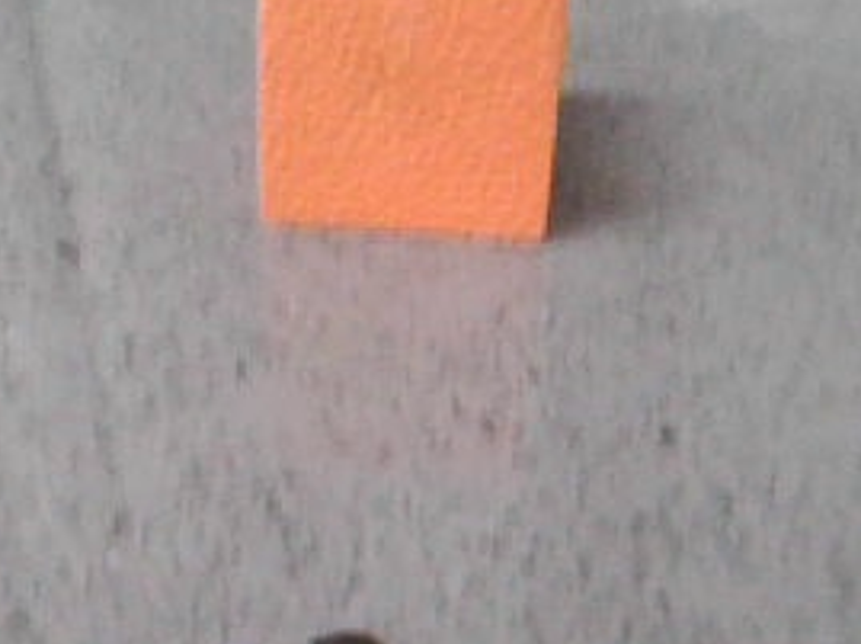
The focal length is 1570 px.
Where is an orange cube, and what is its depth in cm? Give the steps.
Pixel: (411, 40)
Endpoints: (260, 40), (567, 51)
Apparent size = √((567 − 260)² + (51 − 40)²) = 307 px
True size ≈ 5.9 cm
Distance = focal length × true size / apparent size = 1570 × 5.9 / 307 = 30.2 cm
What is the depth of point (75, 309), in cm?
30.0
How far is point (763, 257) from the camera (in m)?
0.32
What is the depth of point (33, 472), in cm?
25.5
